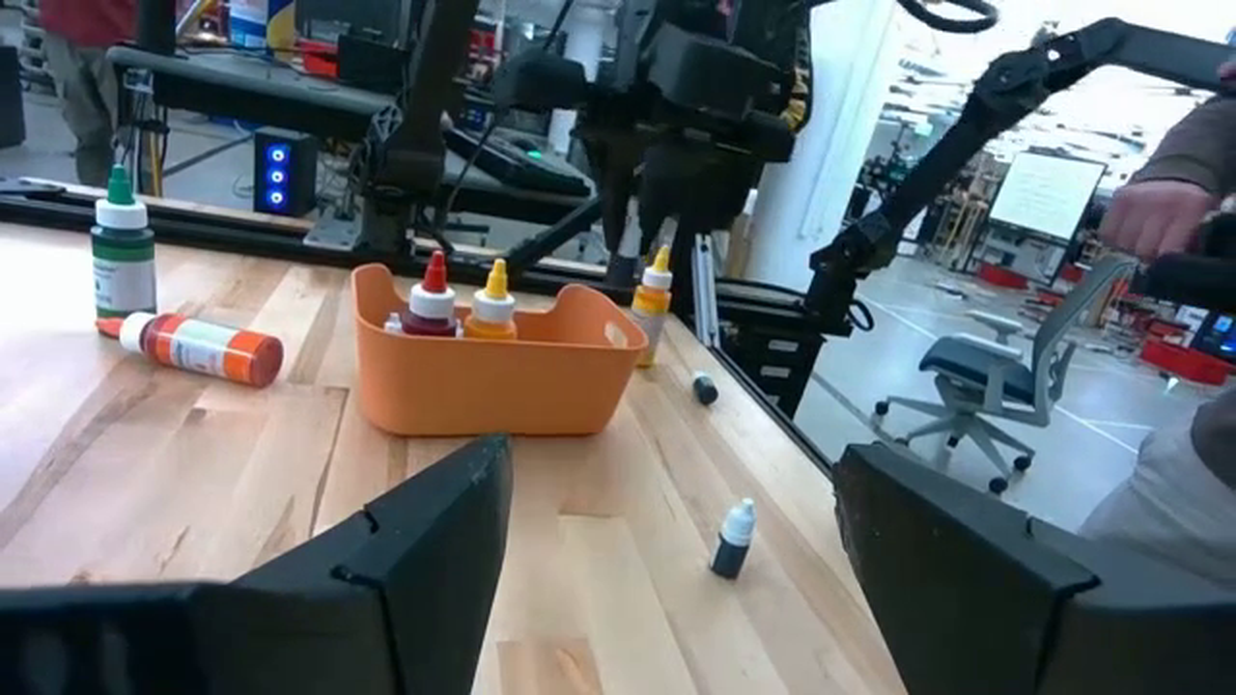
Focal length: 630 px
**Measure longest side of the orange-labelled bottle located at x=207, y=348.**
13.8cm.

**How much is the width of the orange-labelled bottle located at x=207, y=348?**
3.3cm.

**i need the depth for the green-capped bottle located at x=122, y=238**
44.4cm.

